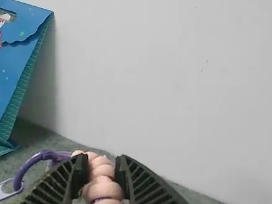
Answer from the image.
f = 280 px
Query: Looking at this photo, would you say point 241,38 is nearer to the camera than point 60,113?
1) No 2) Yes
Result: 2)
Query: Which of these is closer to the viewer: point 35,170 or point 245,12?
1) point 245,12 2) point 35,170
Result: 1)
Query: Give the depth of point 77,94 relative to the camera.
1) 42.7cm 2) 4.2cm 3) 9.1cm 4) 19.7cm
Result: 1)
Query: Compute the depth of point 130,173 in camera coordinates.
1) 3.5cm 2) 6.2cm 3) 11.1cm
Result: 3)
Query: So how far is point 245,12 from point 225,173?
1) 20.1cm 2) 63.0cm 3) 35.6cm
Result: 1)
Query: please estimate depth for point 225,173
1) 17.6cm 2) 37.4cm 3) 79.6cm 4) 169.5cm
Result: 2)
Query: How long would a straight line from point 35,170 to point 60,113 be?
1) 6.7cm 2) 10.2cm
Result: 2)
